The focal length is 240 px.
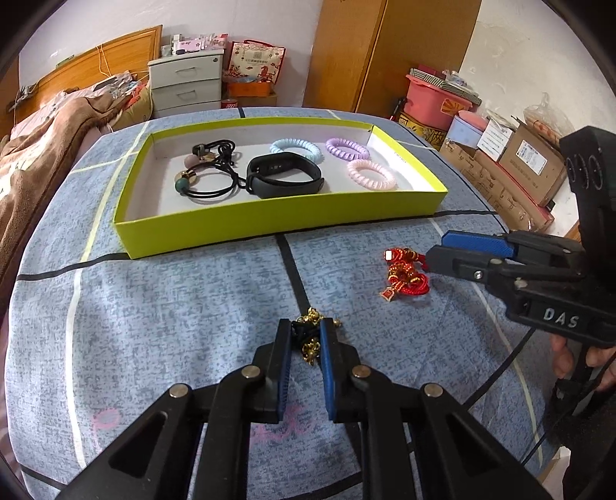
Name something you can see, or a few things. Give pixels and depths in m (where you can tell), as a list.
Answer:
- red bracelet (404, 275)
- lime-green tray (270, 227): 0.155 m
- black wristband (285, 175)

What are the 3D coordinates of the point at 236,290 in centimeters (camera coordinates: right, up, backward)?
(-3.9, -1.5, -13.4)

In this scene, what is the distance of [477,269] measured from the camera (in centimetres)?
11.0

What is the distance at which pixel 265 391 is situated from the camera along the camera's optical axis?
7.1 centimetres

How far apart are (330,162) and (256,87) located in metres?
1.41

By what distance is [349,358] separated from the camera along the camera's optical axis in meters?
0.09

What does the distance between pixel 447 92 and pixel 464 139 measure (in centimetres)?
21.9

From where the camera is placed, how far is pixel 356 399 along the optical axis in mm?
69

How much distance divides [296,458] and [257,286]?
9.8 cm

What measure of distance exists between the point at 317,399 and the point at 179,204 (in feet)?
0.55

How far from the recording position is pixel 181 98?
0.88 metres

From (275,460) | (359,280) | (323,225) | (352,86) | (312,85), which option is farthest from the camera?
(312,85)

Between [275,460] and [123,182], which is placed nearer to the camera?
[275,460]

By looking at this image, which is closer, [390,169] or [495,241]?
[495,241]

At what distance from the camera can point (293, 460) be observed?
3.23 inches

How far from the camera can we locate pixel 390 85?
810 mm

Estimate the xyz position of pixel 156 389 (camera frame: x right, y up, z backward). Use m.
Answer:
(-0.076, -0.064, -0.092)

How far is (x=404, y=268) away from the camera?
0.15 metres
